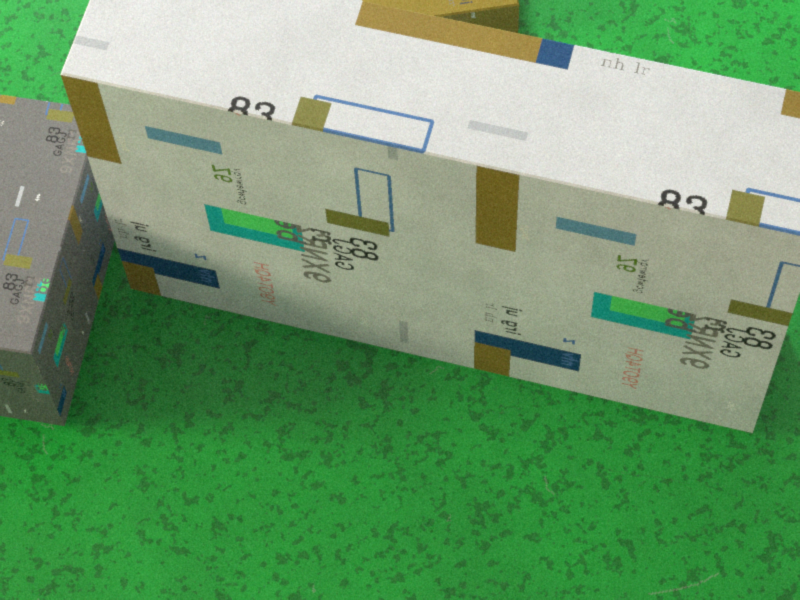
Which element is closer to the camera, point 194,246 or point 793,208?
point 793,208

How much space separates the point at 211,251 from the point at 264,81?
13.1 cm

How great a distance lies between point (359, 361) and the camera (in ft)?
3.061

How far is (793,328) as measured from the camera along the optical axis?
3.065 feet

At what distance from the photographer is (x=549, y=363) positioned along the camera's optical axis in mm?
903

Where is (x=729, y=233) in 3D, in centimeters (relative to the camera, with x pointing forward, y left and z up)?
(75.8, -12.2, 2.5)

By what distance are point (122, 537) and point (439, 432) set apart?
5.80 inches

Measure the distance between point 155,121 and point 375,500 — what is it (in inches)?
8.16

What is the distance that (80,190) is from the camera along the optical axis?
889 millimetres

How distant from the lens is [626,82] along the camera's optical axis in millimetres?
776

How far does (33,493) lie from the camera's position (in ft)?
2.983

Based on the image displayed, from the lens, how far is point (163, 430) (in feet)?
3.021

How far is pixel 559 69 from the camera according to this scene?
779 mm

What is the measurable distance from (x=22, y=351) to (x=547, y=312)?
21.9cm

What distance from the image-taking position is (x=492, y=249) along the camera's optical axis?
82.0cm

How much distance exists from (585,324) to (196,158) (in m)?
0.177

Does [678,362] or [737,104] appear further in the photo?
[678,362]

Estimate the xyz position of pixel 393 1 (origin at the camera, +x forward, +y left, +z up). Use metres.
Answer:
(0.987, 0.003, 0.144)

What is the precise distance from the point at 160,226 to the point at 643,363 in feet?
0.706

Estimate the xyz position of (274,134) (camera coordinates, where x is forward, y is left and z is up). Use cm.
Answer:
(78.2, 4.8, 6.3)
